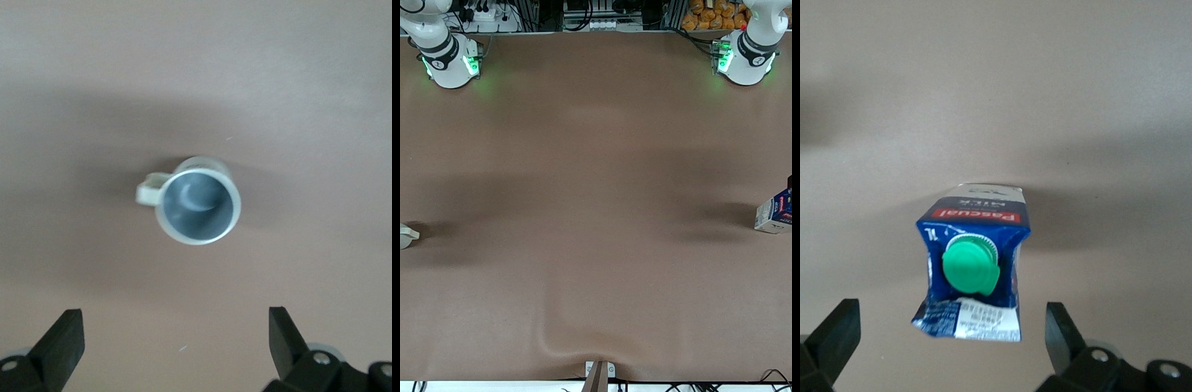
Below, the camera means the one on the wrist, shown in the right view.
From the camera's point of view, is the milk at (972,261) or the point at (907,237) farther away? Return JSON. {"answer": "point at (907,237)"}
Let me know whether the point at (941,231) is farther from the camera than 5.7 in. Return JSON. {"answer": true}
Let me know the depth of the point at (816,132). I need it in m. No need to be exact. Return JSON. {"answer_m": 0.37}
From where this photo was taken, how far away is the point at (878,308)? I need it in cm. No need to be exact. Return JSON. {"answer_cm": 41}
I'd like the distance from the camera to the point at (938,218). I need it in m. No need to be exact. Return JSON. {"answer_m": 0.20}
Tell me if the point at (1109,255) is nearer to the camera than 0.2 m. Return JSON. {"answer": false}
